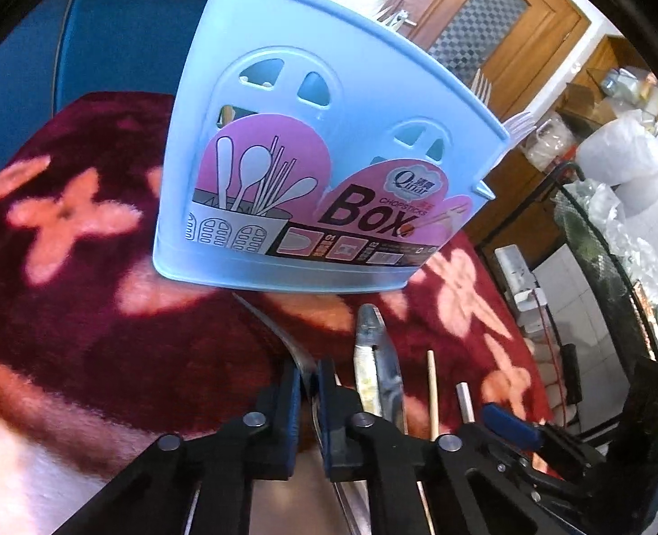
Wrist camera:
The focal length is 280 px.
depth check: the metal utensil at column 273, row 326 vs the point at column 315, row 502, which is farther

metal utensil at column 273, row 326

depth check: the blue utensil box at column 318, row 119 vs the pale handle at column 369, row 359, which is farther

pale handle

depth check: the point at column 311, row 476 vs the wooden chopstick at column 431, row 390, which is farther

wooden chopstick at column 431, row 390

depth check: the point at column 359, row 327 vs the point at column 150, row 348, which is farther

point at column 359, row 327

depth check: the point at column 297, row 340 vs the point at column 241, row 380, which is farther

point at column 297, row 340

Compute the depth of the point at column 442, row 413 in camera coordinates. In mm, please. Digits only.

150

